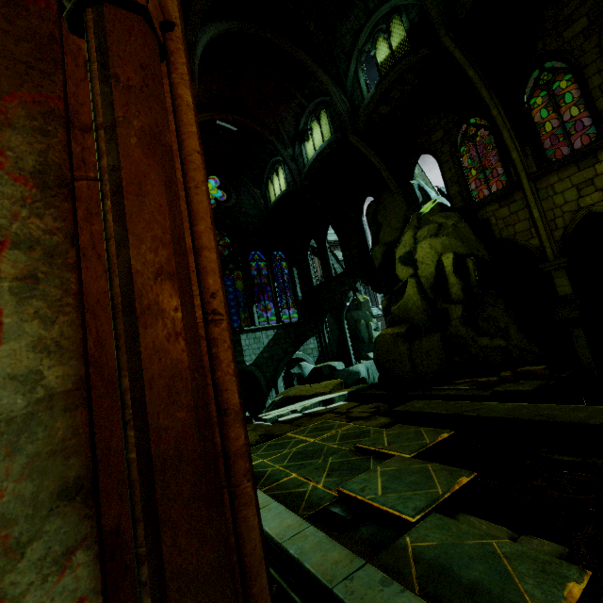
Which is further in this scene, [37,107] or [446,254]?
[446,254]

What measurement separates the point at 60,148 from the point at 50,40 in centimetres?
32

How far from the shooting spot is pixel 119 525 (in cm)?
84

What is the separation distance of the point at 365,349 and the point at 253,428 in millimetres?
20396

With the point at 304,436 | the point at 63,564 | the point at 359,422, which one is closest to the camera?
the point at 63,564

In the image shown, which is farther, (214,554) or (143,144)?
(143,144)

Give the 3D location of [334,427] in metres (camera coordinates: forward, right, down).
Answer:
(6.83, 0.74, 2.85)

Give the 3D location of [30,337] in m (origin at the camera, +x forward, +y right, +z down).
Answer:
(0.63, -0.57, 0.08)

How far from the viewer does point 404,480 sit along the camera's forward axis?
3496 millimetres

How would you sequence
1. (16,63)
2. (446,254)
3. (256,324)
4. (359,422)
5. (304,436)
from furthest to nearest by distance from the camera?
(256,324)
(446,254)
(359,422)
(304,436)
(16,63)

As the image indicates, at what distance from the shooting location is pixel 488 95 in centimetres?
1327

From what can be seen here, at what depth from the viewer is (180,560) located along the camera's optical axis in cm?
76

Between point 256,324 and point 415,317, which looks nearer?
point 415,317

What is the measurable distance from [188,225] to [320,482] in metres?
4.09

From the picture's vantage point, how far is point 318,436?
20.8 feet

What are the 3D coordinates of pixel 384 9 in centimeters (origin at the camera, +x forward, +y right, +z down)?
(1505, 416, -1456)

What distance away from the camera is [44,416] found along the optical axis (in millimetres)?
617

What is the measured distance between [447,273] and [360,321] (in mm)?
14407

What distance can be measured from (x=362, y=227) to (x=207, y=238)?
22.0 meters

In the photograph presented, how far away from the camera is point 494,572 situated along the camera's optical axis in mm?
2008

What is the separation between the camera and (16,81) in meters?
0.74

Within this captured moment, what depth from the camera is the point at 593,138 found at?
2280 cm

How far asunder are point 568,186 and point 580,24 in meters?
5.96
